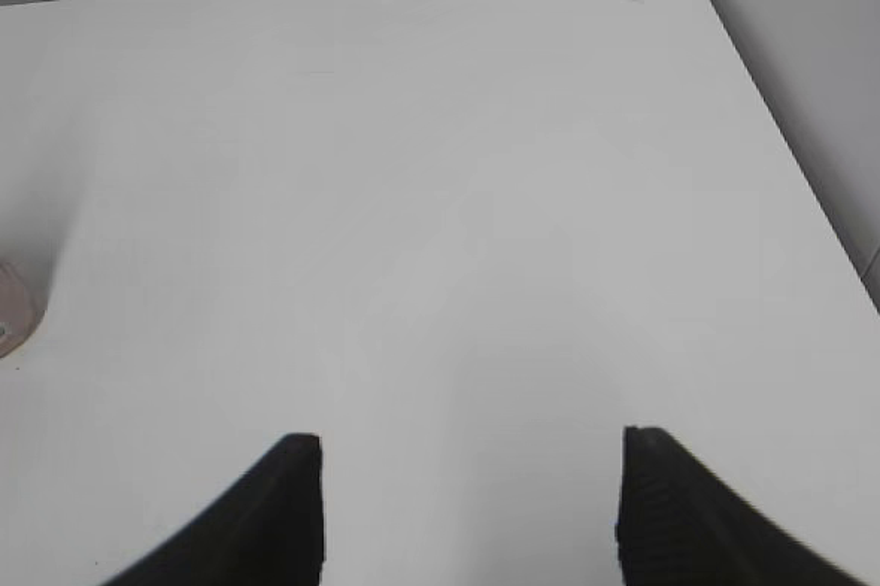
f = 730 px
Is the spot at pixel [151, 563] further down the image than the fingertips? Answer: Yes
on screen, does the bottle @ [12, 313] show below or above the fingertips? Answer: Above
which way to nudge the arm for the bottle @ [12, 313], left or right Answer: Left
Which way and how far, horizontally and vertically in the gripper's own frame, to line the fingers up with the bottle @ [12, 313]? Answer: 24.5 cm to the left and 8.4 cm down
